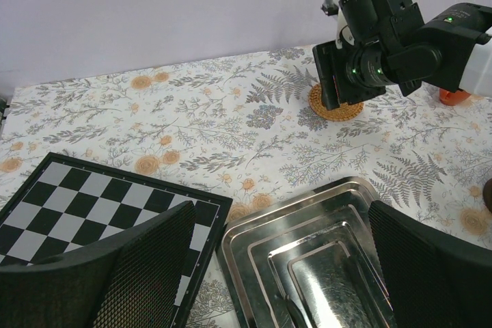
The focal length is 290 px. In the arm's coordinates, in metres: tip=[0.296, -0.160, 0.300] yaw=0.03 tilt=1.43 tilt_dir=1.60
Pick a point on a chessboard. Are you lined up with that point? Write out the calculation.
Chessboard: pixel (82, 199)
Spot straight below the gripper: (277, 295)
Offset right in the image: about -0.292 m
Offset up in the image: about 0.123 m
Image right, in the arm's axes = (cos(yaw), sin(yaw)) = (cos(0.03), sin(0.03)) = (1.000, 0.030)
Image up, in the arm's axes = (-sin(yaw), cos(yaw)) = (-0.030, 1.000)
Move = offset right * image right + offset up * image up = -0.292 * (1.000, 0.030) + 0.123 * (-0.030, 1.000) = (-0.296, 0.114) m
New position = tip + move = (0.296, -0.160) + (-0.296, 0.114) = (0.000, -0.046) m
Distance to move = sqrt((-0.296)^2 + 0.114^2) = 0.317 m
Lined up (within 0.02 m)? 0.317 >= 0.02, so no
